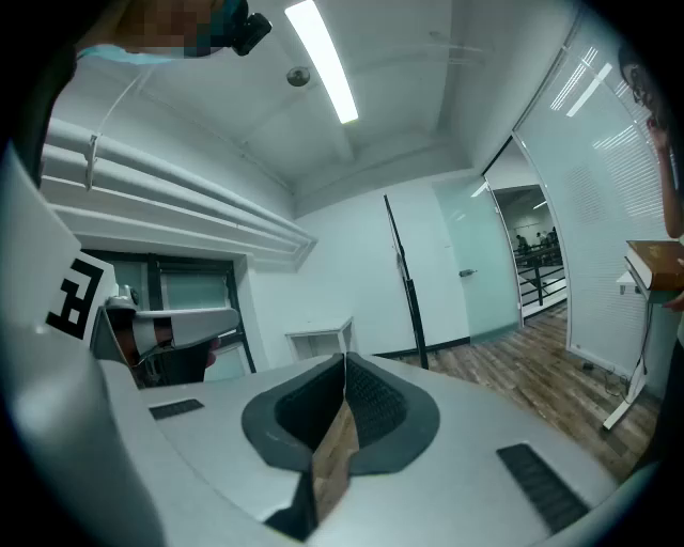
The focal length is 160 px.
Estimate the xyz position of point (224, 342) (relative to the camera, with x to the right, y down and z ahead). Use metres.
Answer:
(-1.298, 0.753, 1.452)

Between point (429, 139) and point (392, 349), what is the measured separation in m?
3.420

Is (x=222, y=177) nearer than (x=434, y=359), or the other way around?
(x=222, y=177)

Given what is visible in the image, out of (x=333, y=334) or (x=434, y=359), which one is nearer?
(x=434, y=359)

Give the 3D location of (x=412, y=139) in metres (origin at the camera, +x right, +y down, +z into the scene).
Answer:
(1.139, -2.246, 2.116)

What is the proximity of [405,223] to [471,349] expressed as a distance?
1930mm

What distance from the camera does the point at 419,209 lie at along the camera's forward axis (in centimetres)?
203.1

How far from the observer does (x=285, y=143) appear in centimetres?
189.3

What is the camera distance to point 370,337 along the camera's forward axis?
7.402 feet

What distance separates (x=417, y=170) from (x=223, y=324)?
284.2 cm

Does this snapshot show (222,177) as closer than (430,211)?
Yes

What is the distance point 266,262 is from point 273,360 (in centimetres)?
124.4

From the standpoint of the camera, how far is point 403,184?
2.107 meters

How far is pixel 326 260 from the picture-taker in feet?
8.088

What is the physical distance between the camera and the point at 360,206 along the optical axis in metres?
2.309

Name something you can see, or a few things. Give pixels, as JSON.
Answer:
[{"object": "whiteboard", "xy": [404, 279]}]

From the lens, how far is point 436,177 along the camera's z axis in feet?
6.441

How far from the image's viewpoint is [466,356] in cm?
158.2
